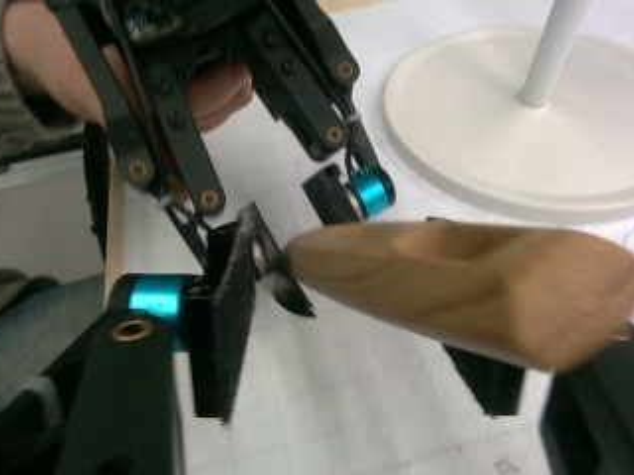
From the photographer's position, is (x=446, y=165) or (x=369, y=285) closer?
(x=369, y=285)

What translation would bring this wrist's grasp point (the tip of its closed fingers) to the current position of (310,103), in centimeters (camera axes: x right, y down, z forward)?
(-0.6, -5.3, 3.1)

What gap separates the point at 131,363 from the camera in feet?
0.20

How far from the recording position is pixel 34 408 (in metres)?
0.06

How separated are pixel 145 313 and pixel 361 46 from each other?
0.38 meters

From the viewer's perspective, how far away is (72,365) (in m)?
0.07

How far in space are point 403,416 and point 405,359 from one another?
2.7cm

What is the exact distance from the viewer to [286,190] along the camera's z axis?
0.29 meters

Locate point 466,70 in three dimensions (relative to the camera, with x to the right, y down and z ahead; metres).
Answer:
(0.116, -0.130, 0.339)

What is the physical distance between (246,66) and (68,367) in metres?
0.13

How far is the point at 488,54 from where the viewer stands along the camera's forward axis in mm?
351

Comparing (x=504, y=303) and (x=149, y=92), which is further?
(x=149, y=92)

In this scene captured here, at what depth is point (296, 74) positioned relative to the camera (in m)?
0.14

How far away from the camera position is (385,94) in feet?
1.07

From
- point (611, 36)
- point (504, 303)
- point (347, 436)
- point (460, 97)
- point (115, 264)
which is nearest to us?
point (504, 303)

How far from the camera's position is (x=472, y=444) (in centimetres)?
18.7

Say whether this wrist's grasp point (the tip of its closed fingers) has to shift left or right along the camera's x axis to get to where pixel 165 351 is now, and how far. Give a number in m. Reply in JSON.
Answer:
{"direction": "left", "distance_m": 0.026}

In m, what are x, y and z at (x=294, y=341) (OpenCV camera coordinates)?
(-0.012, 0.053, 0.221)

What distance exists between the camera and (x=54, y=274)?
1.06 m

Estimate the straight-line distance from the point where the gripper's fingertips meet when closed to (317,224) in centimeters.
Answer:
15.4

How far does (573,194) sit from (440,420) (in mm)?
154

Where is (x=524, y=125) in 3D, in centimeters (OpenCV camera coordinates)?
(13.8, -7.5, 29.5)

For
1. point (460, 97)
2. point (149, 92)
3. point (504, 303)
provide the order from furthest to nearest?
point (460, 97) > point (149, 92) > point (504, 303)

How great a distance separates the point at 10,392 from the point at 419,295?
33.6cm

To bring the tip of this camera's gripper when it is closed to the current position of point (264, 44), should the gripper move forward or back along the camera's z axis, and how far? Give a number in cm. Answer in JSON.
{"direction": "forward", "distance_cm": 2.7}

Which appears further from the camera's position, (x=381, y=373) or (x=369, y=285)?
(x=381, y=373)
